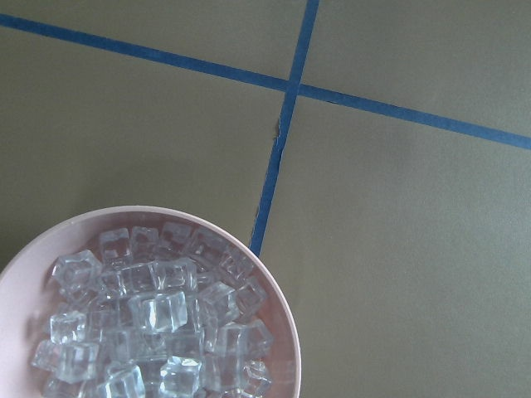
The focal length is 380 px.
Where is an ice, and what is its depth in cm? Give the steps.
Position in the image: (179, 373)
Edges: (161, 376), (199, 378)
Span in pixels = √((199 − 161)² + (378 − 376)²) = 38 px
Physical span ≈ 2.7 cm
Depth = focal length × physical span ÷ span in pixels = 380 × 2.7 ÷ 38 = 27.0 cm
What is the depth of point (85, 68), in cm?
32.8
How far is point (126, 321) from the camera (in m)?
0.27
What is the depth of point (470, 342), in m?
0.34
